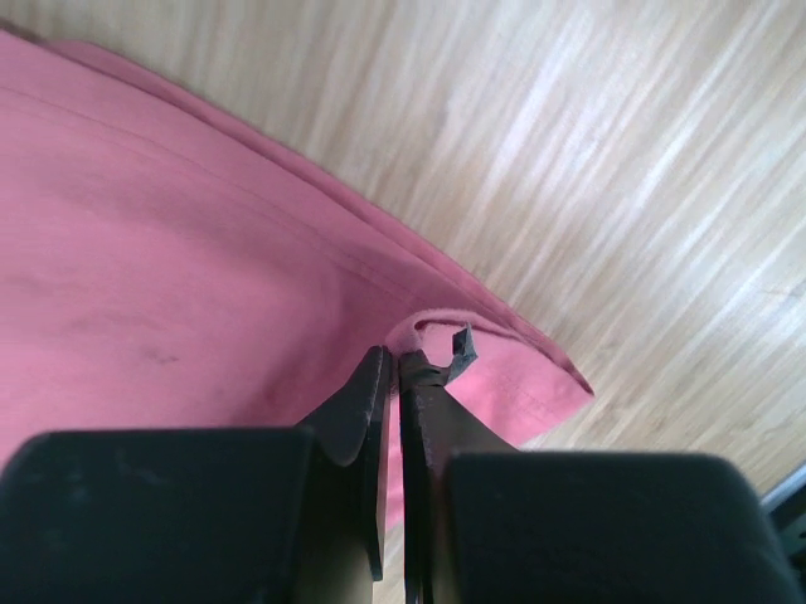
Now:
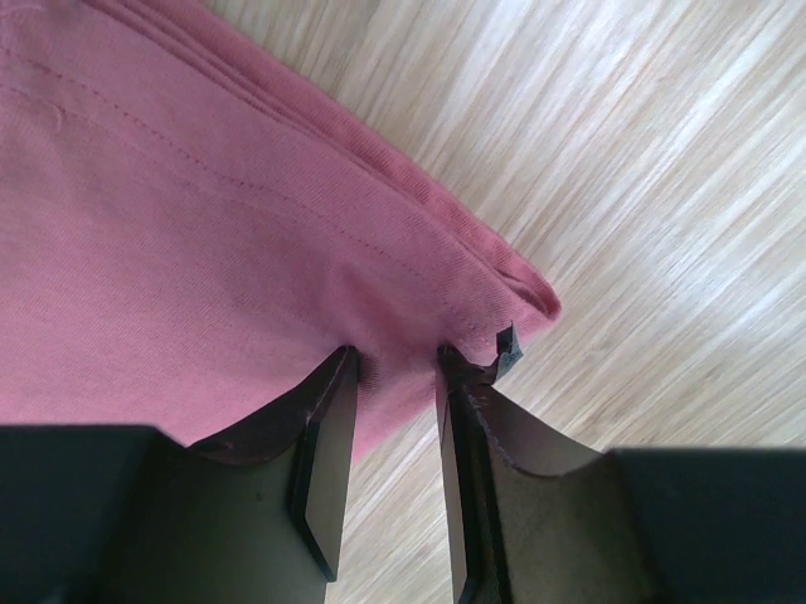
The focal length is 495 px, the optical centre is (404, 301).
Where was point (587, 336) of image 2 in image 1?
[596, 339]
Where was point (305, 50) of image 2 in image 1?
[395, 163]
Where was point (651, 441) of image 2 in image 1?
[662, 424]
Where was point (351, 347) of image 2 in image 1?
moved
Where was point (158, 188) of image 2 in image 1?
[301, 250]
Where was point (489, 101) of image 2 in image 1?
[510, 184]
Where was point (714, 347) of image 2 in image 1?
[697, 344]
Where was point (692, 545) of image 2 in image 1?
on the gripper
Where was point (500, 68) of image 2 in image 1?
[515, 164]
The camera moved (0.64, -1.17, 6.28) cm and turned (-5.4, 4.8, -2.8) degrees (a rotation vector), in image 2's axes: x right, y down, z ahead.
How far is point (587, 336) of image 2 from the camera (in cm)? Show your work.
Same point in image 1: (596, 339)
Lens distortion: small
With the camera's turn undone = (596, 339) rotated by (5.4, -4.8, 2.8) degrees = (548, 300)
Disparity in x = 548 - 587 = -39 px
Pixels from centre = 548 - 404 = 144 px
Depth = (focal length * move right - pixels from centre * move ahead) / disparity = (495 * 0.64 - 144 * 6.28) / (-39) = (316.8 - 904.32) / (-39) = -587.52 / (-39) = 15.1 cm
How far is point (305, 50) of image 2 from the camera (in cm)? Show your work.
Same point in image 1: (395, 163)
Lens distortion: small
With the camera's turn undone = (395, 163) rotated by (5.4, -4.8, 2.8) degrees = (361, 109)
Disparity in y = 109 - 50 = 59 px
Pixels from centre = 109 - 301 = -192 px
Depth = (focal length * move down - pixels from centre * move ahead) / disparity = (495 * (-1.17) - (-192) * 6.28) / 59 = (-579.15 - (-1205.76)) / 59 = 626.61 / 59 = 10.6 cm
